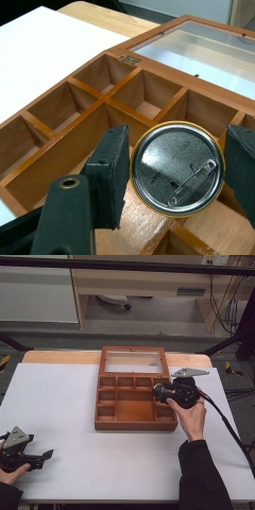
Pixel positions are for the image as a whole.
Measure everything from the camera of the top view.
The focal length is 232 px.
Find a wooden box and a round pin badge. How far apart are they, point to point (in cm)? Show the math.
Wooden box: at (91, 100), depth ~ 26.0 cm
Round pin badge: at (176, 169), depth ~ 9.1 cm
Gap across the image ~ 9.3 cm
Depth gap = 26.0 - 9.1 = 16.9 cm
Distance = sqrt(gap across the image**2 + depth gap**2) = sqrt(9.3**2 + 16.9**2) = 19.3 cm
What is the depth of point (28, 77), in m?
0.368
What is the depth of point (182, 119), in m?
0.270
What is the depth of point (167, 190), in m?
0.090
